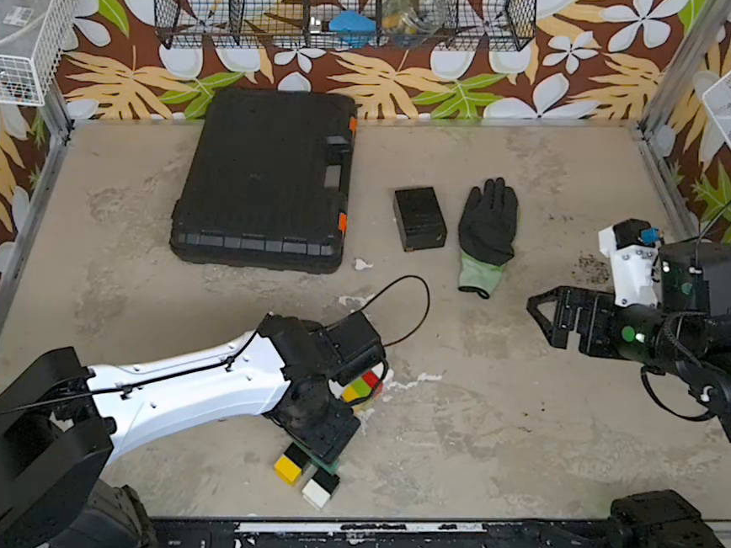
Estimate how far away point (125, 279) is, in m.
1.018
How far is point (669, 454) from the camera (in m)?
0.838
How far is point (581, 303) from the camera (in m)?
0.646
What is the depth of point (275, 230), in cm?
98.7
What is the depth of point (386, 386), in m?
0.889
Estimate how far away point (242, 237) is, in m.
0.969
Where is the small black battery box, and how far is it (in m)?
(422, 227), 1.013 m
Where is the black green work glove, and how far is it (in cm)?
(488, 226), 105.9 cm
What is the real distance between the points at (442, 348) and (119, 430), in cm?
59.1
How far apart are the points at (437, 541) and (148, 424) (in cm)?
49.3
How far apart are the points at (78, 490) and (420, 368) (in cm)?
58.2
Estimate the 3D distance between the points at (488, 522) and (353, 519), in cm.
17.3
